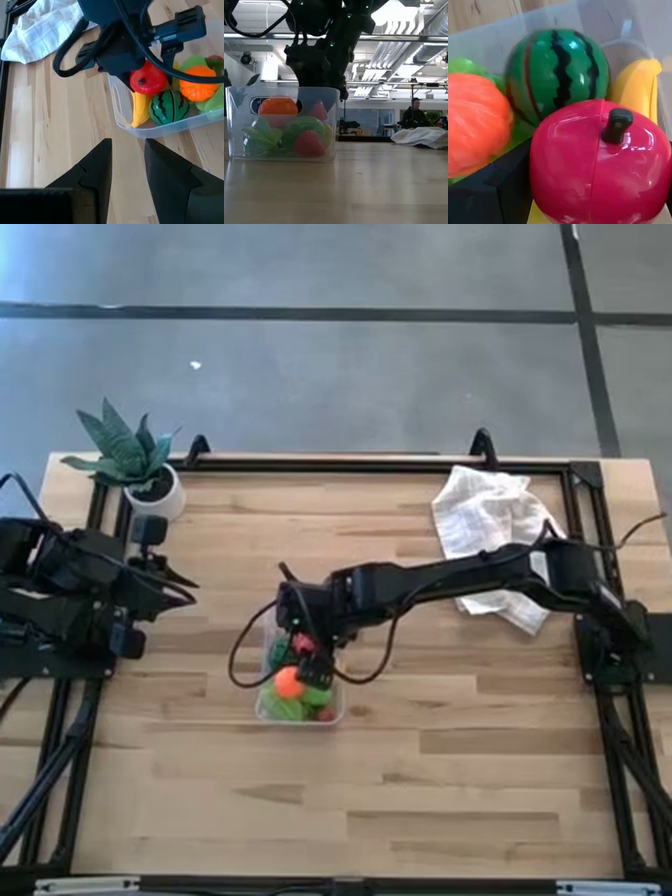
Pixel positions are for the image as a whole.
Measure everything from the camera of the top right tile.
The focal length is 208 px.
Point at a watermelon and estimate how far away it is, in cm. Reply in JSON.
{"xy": [556, 70], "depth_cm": 8.9}
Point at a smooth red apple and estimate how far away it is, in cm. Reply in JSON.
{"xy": [601, 164], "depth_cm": 6.8}
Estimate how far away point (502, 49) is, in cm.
17.1
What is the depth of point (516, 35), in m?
0.17
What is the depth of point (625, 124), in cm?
6.4
